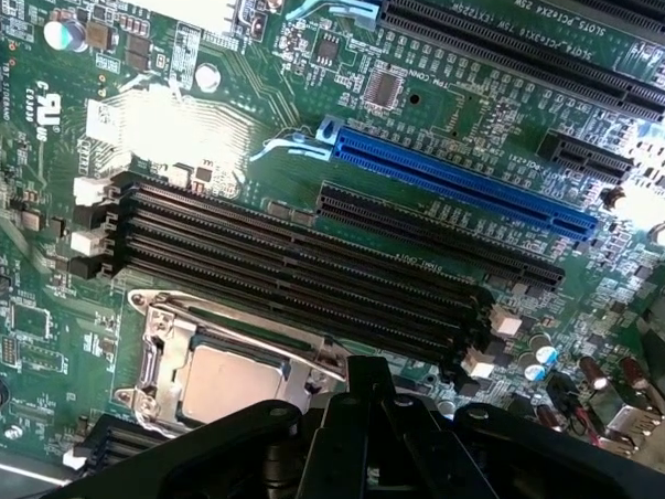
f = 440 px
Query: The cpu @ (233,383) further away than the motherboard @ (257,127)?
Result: Yes
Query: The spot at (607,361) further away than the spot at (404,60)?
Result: Yes
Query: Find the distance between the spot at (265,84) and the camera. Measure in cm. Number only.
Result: 14.1
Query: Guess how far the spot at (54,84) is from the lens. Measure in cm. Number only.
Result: 14.5
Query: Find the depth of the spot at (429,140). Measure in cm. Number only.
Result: 14.5
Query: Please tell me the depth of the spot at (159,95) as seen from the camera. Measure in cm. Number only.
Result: 14.5
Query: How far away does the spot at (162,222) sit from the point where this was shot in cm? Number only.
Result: 16.0
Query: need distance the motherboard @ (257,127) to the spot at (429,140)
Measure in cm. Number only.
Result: 5.8
